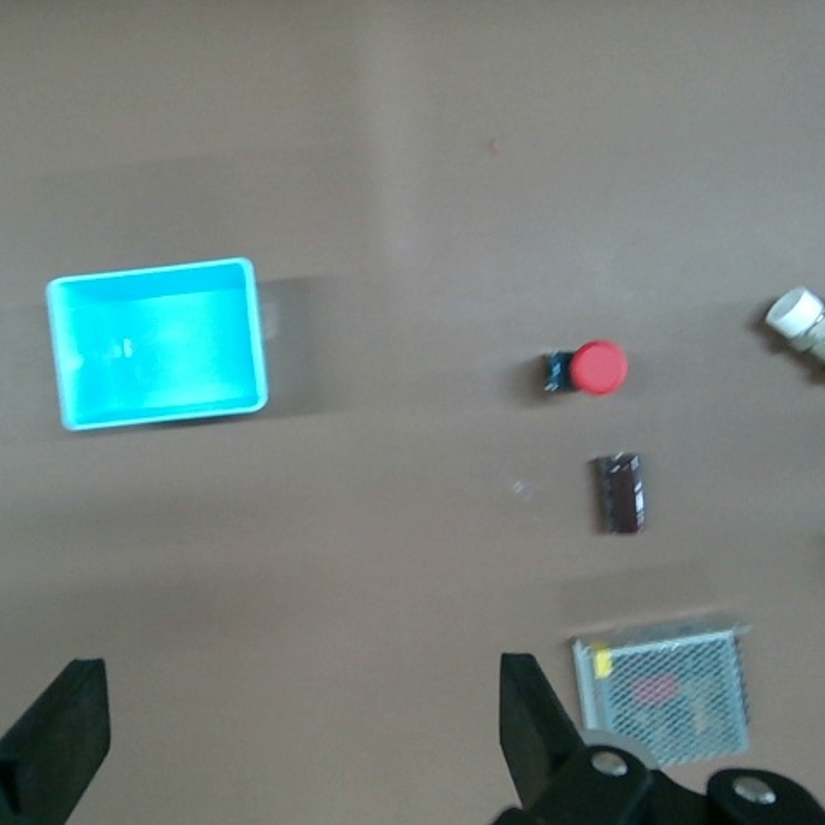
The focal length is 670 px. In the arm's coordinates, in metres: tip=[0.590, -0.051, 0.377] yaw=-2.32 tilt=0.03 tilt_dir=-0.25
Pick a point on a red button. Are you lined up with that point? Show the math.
Red button: pixel (597, 368)
Going straight down, the gripper lands at: (344, 468)
Gap right in the image ≈ 0.180 m
Gap up in the image ≈ 0.077 m
Image right, in the arm's axes = (cos(yaw), sin(yaw)) = (cos(-2.32), sin(-2.32)) = (-0.681, -0.732)
Image up, in the arm's axes = (-sin(yaw), cos(yaw)) = (0.732, -0.681)
Move = gap right × image right + gap up × image up = 0.180 × (-0.681, -0.732) + 0.077 × (0.732, -0.681) = (-0.066, -0.184) m
Target = tip + move = (0.590, -0.051) + (-0.066, -0.184) = (0.524, -0.235) m
Distance to move = √((-0.066)² + (-0.184)²) = 0.195 m
Lined up (within 0.02 m)? 0.195 ≥ 0.02, so no
